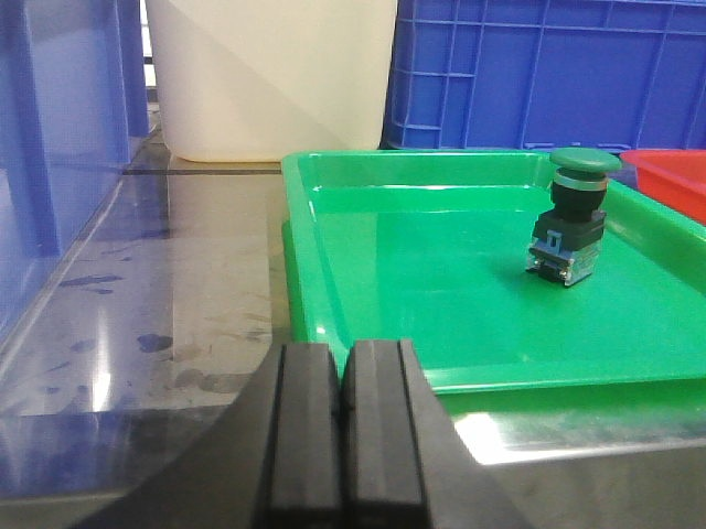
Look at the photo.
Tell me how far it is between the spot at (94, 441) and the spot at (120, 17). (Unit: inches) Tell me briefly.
From the spot at (94, 441) to the spot at (120, 17) it is 15.0 inches.
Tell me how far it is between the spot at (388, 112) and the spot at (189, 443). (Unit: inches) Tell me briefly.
From the spot at (388, 112) to the spot at (189, 443) it is 18.8 inches.
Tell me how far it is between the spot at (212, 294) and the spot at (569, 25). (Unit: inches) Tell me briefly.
From the spot at (212, 294) to the spot at (569, 25) it is 18.4 inches.
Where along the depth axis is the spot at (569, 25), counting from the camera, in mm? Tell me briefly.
The spot at (569, 25) sits 557 millimeters from the camera.
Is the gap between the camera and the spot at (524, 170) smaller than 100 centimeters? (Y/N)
Y
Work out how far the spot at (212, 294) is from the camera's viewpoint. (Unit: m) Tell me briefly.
From the viewpoint of this photo, the spot at (212, 294) is 0.304 meters away.
